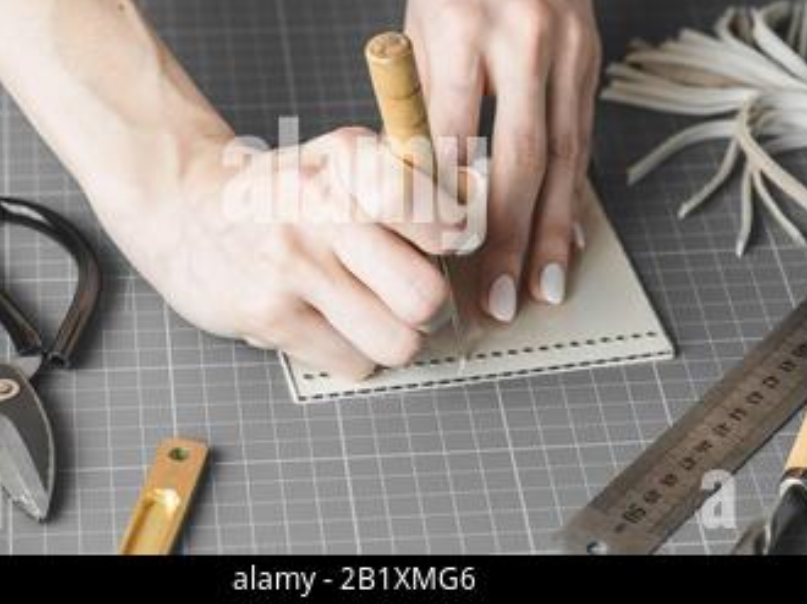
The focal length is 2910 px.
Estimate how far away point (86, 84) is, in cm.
107.5
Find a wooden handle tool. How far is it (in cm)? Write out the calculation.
Location: (409, 133)
Edges: (385, 35), (463, 360)
Size in the image = √((463 − 385)² + (360 − 35)²) = 334 px
Real size ≈ 11.0 cm
Depth = focal length × real size / size in the image = 2910 × 11.0 / 334 = 95.8 cm
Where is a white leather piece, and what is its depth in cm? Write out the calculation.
Location: (531, 336)
Edges: (297, 399), (644, 292)
Size in the image = √((644 − 297)² + (399 − 292)²) = 363 px
Real size ≈ 13.5 cm
Depth = focal length × real size / size in the image = 2910 × 13.5 / 363 = 108.2 cm
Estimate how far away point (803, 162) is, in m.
1.173
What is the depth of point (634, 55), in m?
1.217
